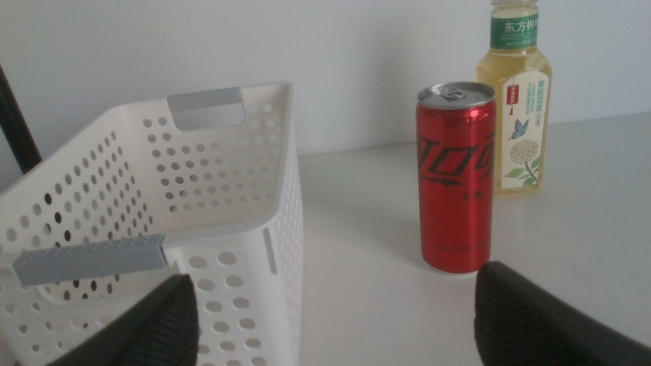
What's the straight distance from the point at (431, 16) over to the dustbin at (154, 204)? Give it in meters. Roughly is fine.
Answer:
0.39 m
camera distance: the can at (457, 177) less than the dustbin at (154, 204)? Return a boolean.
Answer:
true
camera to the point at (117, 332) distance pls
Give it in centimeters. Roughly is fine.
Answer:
9 cm
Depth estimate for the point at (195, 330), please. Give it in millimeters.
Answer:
115 mm
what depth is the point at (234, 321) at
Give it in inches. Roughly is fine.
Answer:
11 in
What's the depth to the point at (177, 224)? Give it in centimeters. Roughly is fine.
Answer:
51 cm
